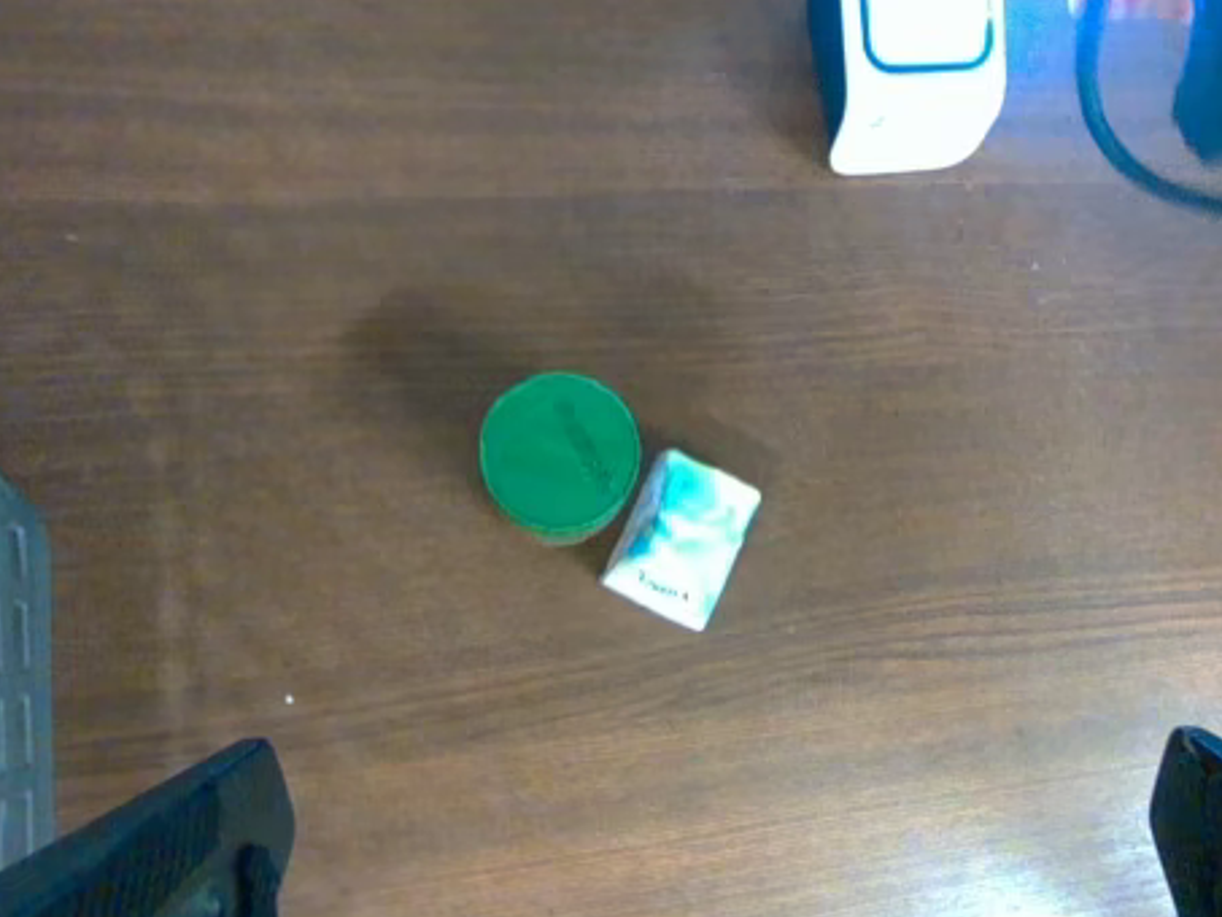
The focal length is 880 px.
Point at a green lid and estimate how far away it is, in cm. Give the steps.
Position in the image: (559, 443)
Edges: (502, 395), (618, 512)
Size in the image = sqrt((618 - 502)^2 + (512 - 395)^2) = 165 px
Physical size ≈ 6.8 cm
Depth = focal length * physical size / size in the image = 880 * 6.8 / 165 = 36.3 cm
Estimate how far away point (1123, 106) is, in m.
0.551
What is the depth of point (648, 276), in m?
0.469
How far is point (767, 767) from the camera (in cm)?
44.1
